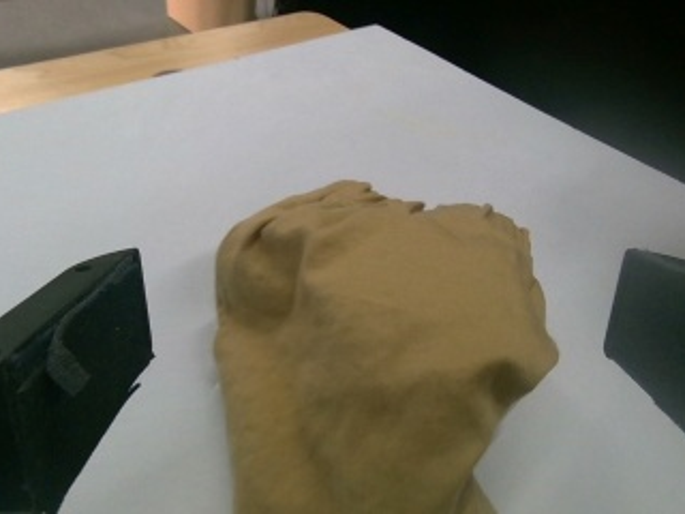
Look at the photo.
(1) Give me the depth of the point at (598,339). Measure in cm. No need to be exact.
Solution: 26 cm
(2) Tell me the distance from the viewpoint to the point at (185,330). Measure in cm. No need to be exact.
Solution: 22 cm
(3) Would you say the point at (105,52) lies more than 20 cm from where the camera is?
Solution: Yes
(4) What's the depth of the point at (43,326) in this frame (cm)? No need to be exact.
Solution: 6 cm
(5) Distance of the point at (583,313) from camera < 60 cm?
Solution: Yes
